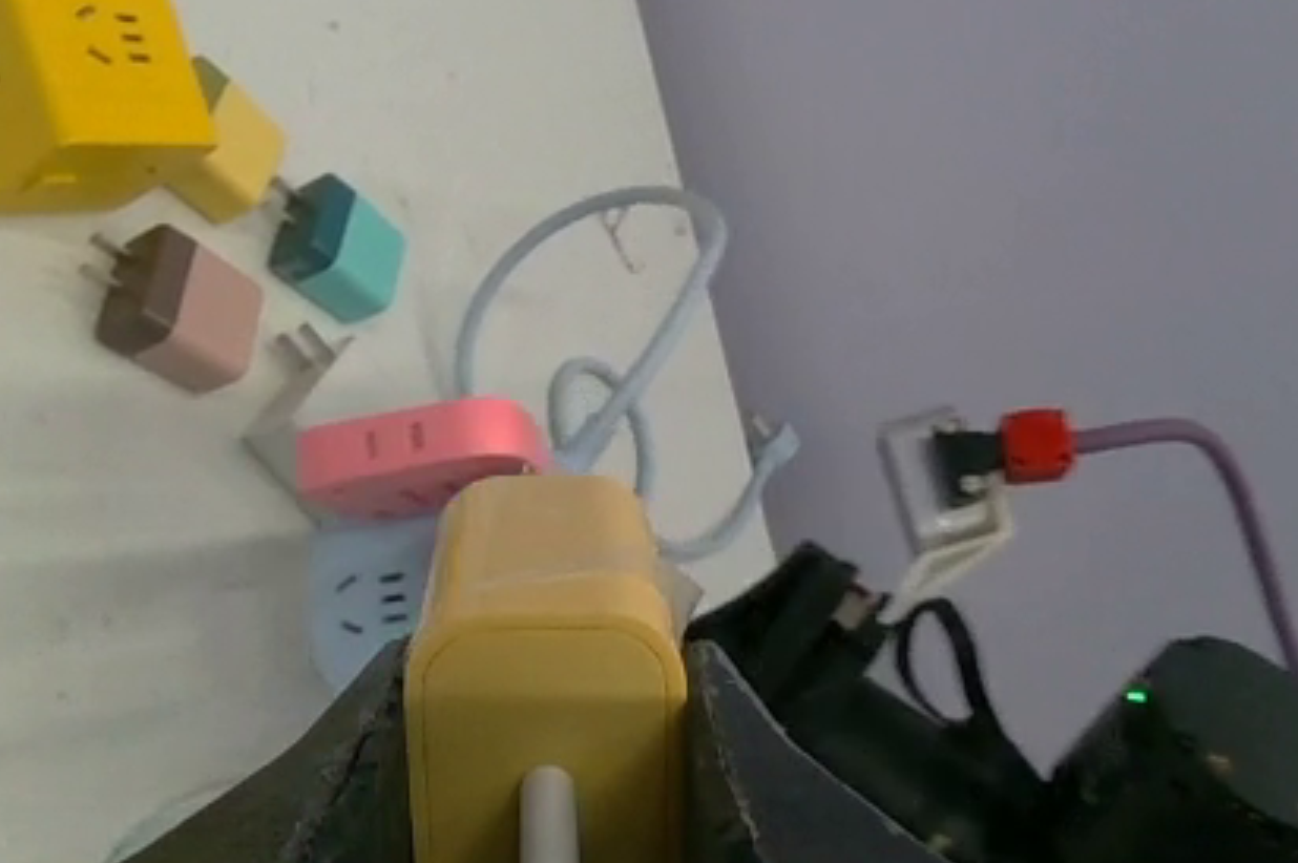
For a vector drawn from the teal charger to the yellow cube socket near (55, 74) in image coordinates, does its horizontal component point left or right?
(a) right
(b) left
Answer: b
With left and right reversed by mistake, which of the yellow plug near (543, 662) or the yellow cube socket would be picked as 'the one on the right'?
(a) the yellow cube socket
(b) the yellow plug
Answer: a
If a scanner swept across the photo starting from its left edge, which would it reach first, the teal charger or the yellow plug?
(a) the yellow plug
(b) the teal charger
Answer: b
Which is safer from a crop that removes the bottom part of the photo, the teal charger or the yellow plug?
(a) the teal charger
(b) the yellow plug
Answer: a
Of the statements the yellow plug is nearer or the yellow cube socket is nearer, regarding closeness to the lens, which one is an error?
(a) the yellow plug is nearer
(b) the yellow cube socket is nearer
Answer: b
